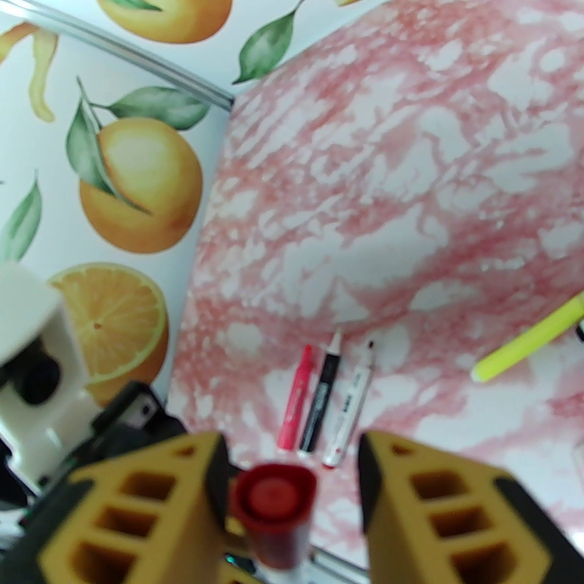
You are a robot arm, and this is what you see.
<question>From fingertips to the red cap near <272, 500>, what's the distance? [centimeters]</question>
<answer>It measures 2.0 cm.</answer>
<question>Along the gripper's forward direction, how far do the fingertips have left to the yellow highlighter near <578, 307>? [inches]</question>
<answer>Looks like 4.8 in.</answer>
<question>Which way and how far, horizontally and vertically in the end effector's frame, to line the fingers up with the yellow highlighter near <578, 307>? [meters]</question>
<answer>Shift 0.187 m to the right and 0.050 m down.</answer>
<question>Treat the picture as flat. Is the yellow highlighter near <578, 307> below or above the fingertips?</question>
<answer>In the picture, the yellow highlighter near <578, 307> is above the fingertips.</answer>
